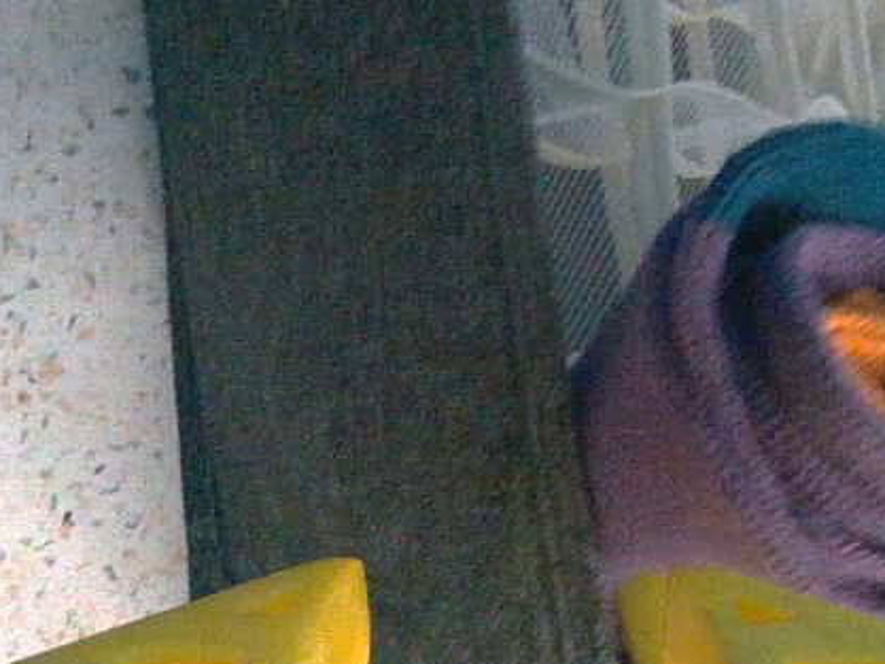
The rolled socks at x=822, y=391 is located 4.1 cm from the end effector's fingertips.
